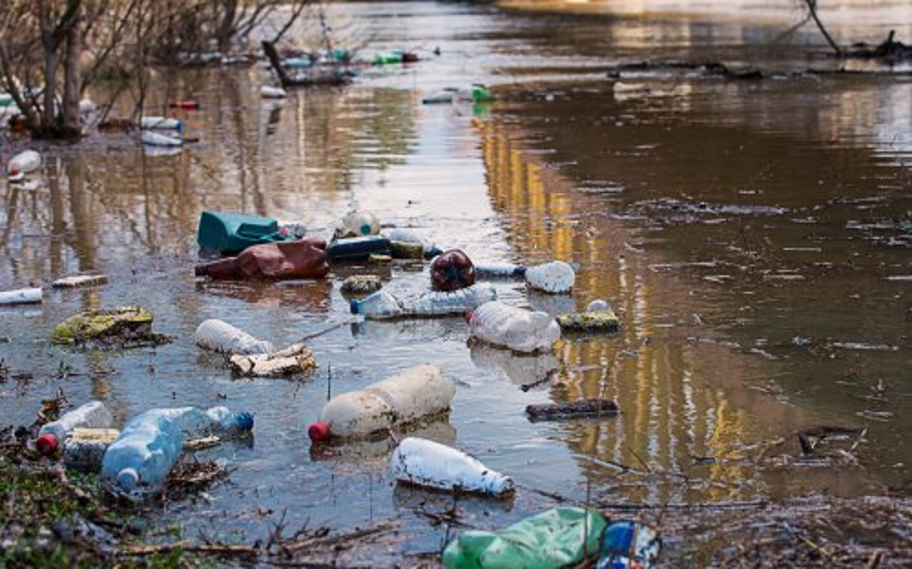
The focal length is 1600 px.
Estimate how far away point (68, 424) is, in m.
6.355
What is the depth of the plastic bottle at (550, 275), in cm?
908.6
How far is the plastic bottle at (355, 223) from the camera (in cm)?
1080.5
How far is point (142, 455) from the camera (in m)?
5.695
